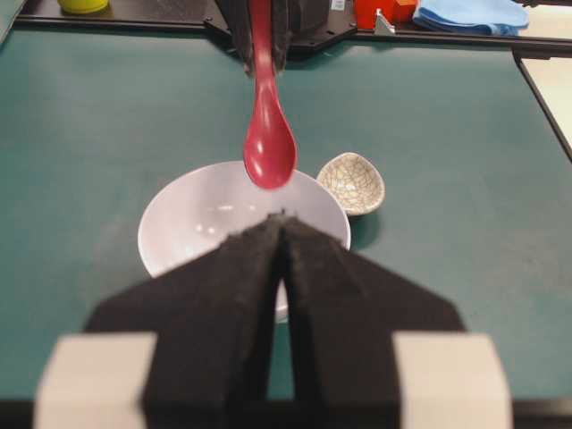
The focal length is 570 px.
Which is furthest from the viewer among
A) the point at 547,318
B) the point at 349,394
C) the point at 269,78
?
the point at 547,318

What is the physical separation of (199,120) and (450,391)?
0.573 m

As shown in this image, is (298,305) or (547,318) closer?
(298,305)

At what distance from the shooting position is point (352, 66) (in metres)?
0.711

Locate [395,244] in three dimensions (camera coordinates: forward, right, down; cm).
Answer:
(48.8, 10.3, 2.9)

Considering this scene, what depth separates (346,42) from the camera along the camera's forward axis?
0.757 m

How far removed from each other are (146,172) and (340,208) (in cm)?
20.6

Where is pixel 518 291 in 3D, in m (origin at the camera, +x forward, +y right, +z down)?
(0.456, 0.195, 0.065)

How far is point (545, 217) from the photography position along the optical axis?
0.520 metres

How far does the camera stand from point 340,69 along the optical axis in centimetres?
70.5

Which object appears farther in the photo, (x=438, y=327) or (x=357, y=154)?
(x=357, y=154)

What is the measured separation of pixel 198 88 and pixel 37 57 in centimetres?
20.9

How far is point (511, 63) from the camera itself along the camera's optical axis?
2.411ft

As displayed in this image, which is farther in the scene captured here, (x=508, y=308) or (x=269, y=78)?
(x=508, y=308)

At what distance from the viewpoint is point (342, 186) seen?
0.521 metres

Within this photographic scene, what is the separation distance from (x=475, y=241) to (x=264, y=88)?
30.8 centimetres

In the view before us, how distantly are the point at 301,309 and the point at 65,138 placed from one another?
0.553 metres

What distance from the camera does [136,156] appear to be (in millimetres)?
560

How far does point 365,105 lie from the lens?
64.8 cm

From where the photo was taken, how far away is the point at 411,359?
0.198 feet

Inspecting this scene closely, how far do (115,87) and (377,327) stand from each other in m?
0.635

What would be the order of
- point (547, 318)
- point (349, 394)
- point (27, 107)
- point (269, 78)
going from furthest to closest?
point (27, 107) > point (547, 318) > point (269, 78) > point (349, 394)

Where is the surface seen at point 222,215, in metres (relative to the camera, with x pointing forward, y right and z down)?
(0.469, -0.043, 0.004)
